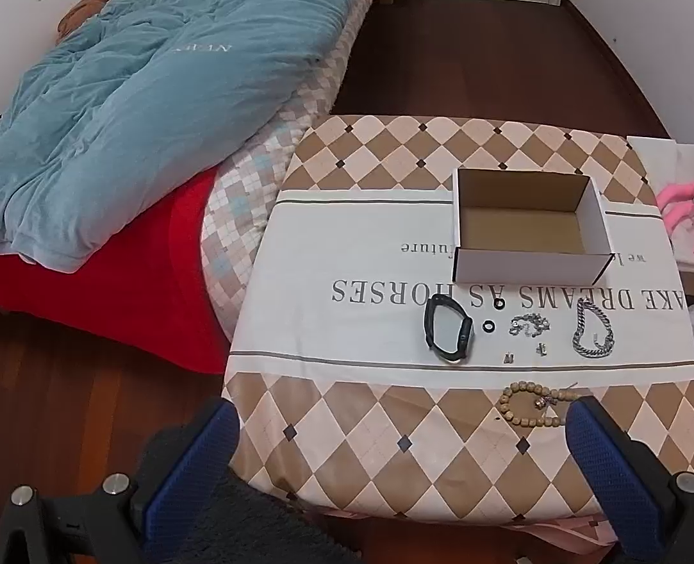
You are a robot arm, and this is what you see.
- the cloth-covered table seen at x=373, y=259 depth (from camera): 0.48 metres.
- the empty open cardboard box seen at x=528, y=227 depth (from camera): 0.46 metres.
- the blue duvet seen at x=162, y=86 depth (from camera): 0.48 metres.
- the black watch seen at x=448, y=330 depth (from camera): 0.42 metres.
